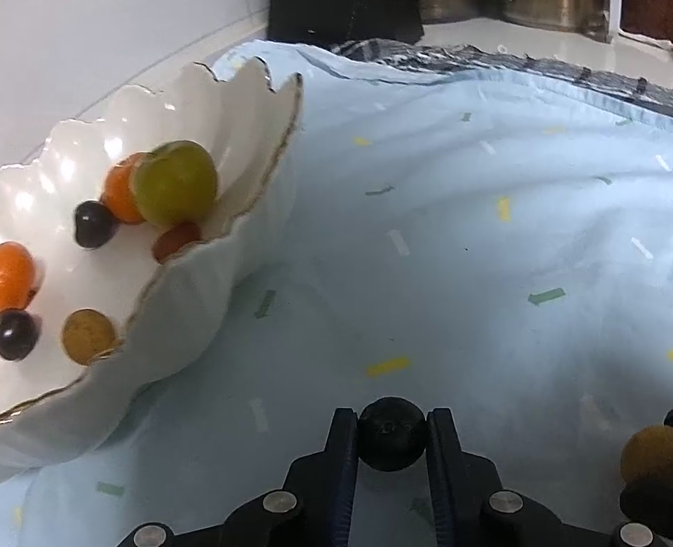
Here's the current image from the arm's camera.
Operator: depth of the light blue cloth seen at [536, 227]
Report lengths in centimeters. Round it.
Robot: 18cm
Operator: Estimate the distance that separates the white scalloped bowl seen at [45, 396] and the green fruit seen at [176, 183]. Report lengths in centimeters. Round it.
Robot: 13cm
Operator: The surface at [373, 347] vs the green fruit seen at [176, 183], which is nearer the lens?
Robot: the surface at [373, 347]
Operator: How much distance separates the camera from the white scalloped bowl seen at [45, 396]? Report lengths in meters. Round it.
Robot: 0.09m
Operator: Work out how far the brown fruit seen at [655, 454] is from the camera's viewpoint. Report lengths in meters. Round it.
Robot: 0.08m
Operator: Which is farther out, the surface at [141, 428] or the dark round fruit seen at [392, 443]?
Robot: the surface at [141, 428]
